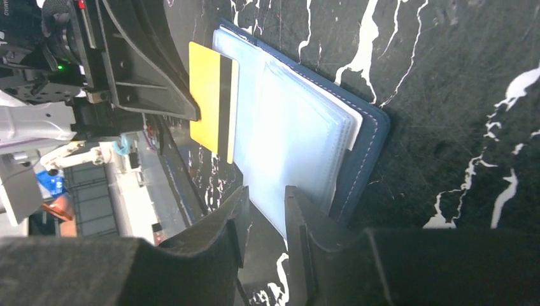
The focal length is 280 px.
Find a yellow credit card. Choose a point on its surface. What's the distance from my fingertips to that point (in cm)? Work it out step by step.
Where the fingertips would meet: pixel (266, 191), depth ≈ 14.9 cm
Yellow credit card: pixel (213, 68), depth ≈ 19.8 cm
Forward = object depth − fingertip depth = 19.8 − 14.9 = 4.9 cm
Right of the fingertips ≈ -3.9 cm
Down from the fingertips ≈ -8.2 cm
Distance = √(forward² + right² + down²) = √(4.9² + (-3.9)² + (-8.2)²) = 10.3 cm
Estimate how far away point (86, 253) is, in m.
0.032
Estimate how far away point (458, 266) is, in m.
0.031
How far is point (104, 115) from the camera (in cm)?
52.5
